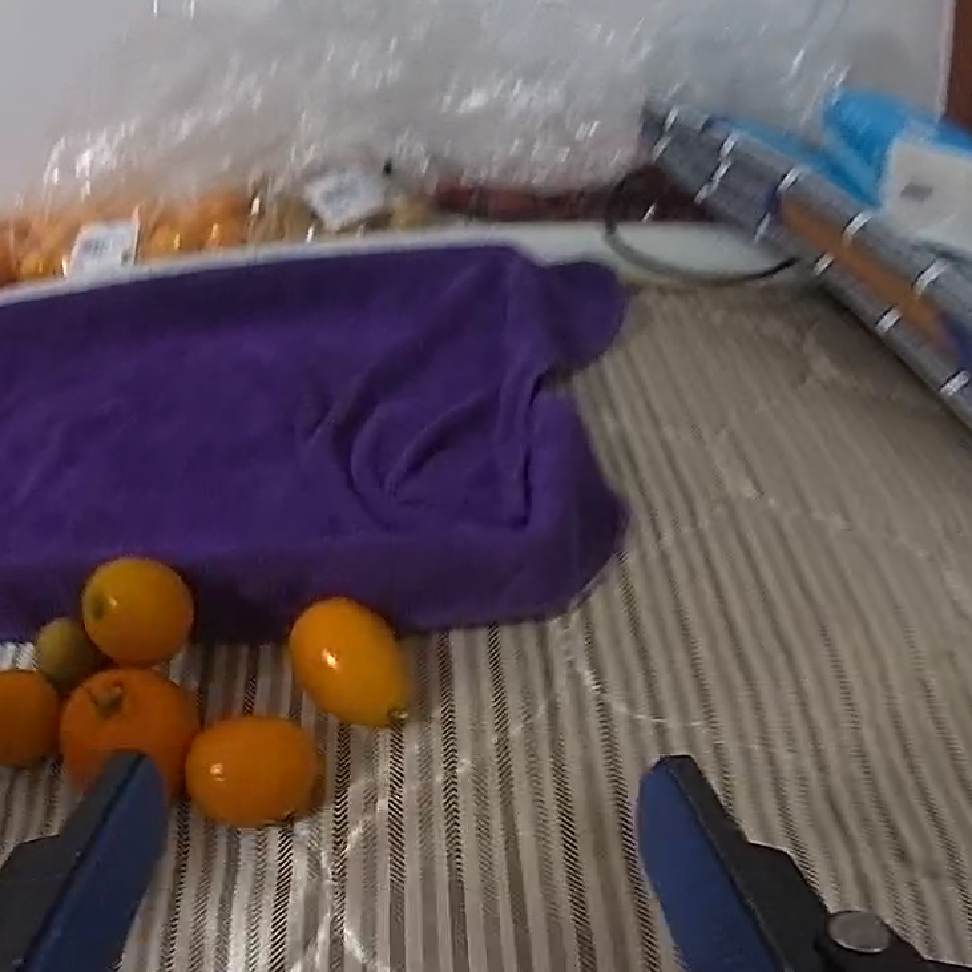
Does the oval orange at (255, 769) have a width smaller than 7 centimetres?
yep

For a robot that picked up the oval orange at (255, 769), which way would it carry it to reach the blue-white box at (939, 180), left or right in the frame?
right

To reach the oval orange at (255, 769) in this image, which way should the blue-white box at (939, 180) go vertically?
down

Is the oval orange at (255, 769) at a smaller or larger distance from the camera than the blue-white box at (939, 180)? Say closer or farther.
closer

